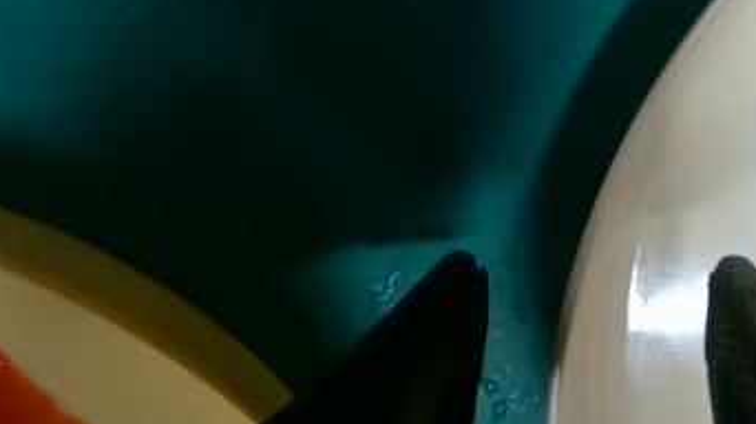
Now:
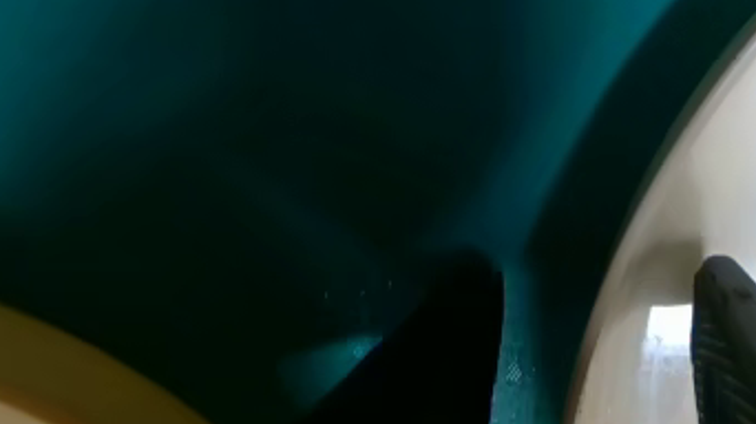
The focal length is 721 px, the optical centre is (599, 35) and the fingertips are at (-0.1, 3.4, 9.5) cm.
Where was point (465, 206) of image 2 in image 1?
[457, 181]
